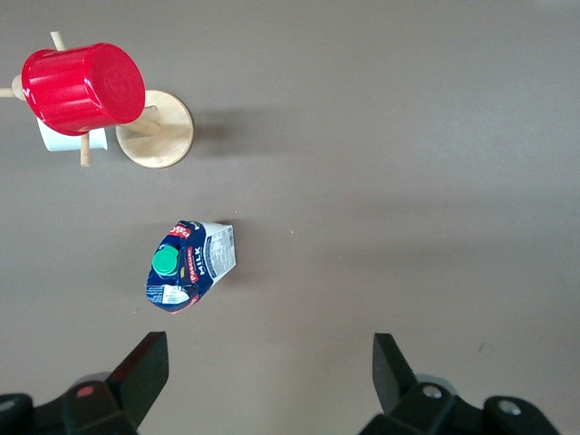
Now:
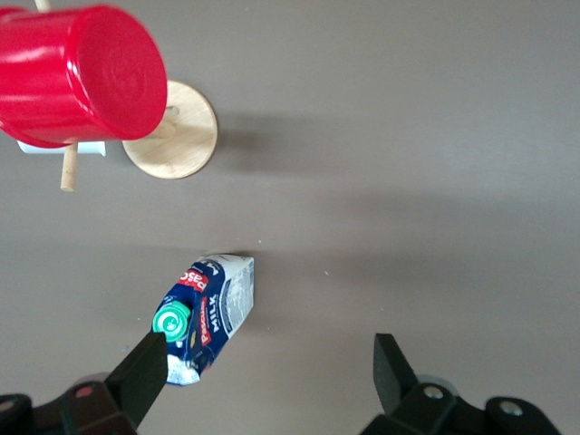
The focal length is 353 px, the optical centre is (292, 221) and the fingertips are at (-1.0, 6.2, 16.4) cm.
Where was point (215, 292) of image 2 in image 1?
[199, 245]
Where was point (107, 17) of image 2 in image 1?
[104, 50]
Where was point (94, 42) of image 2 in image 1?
[98, 65]
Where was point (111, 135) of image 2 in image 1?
[113, 121]
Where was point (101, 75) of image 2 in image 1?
[103, 85]
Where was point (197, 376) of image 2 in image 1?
[187, 297]
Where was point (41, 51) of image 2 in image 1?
[66, 73]
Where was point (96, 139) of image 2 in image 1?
[103, 125]
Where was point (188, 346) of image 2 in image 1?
[179, 277]
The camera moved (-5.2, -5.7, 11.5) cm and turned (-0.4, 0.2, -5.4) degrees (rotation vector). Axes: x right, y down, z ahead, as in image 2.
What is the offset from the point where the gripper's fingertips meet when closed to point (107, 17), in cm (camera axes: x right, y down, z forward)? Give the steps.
Same point in image 1: (104, 50)
Lens distortion: small, but there's too little parallax to triangulate reliably
Depth by eye ≈ 16.9 cm
Right of the camera ≈ -9.0 cm
Down from the camera ≈ -9.9 cm
Offset = (right, down, depth) - fingertips = (-9.0, -9.9, 16.9) - (-1.0, 6.2, 16.4) = (-8.0, -16.1, 0.5) cm
Is that point where the fingertips would close? no
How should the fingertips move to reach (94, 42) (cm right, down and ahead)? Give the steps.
Same point in image 1: (98, 65)
Lens distortion: small, but there's too little parallax to triangulate reliably
Depth by eye ≈ 16.4 cm
Right of the camera ≈ -9.3 cm
Down from the camera ≈ -8.5 cm
Offset = (right, down, depth) - fingertips = (-9.3, -8.5, 16.4) - (-1.0, 6.2, 16.4) = (-8.3, -14.7, 0.0) cm
Is that point where the fingertips would close? no
